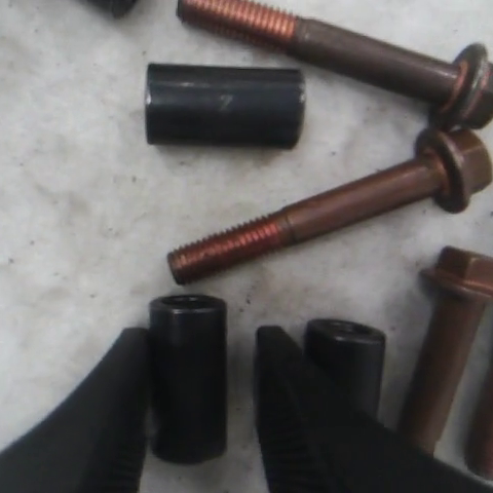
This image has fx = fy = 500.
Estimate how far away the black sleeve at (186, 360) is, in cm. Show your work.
Physical size ≈ 3.5 cm
Opposite edges: (186, 294), (188, 463)
Size in pixels = sqrt((188 - 186)^2 + (463 - 294)^2) = 169 px
Distance from the camera = focal length * physical size / size in pixels = 500 * 3.5 / 169 = 10.4 cm
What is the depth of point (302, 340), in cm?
12.5
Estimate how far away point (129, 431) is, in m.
0.088
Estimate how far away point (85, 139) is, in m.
0.119
